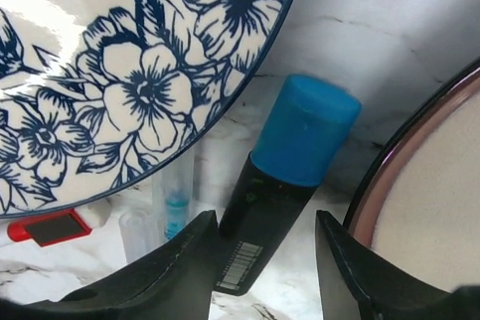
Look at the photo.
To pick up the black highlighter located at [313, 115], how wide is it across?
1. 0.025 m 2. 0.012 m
1.
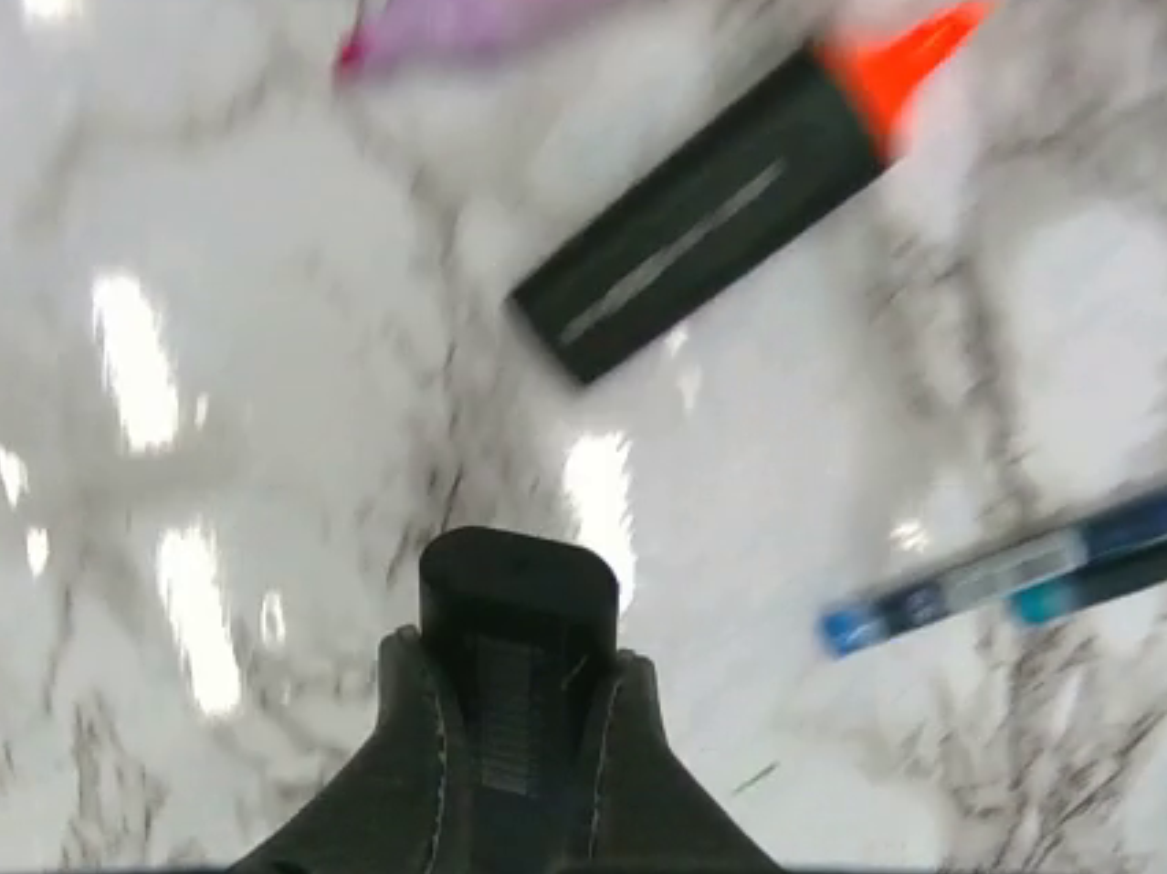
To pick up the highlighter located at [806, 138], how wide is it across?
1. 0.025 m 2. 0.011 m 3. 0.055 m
1.
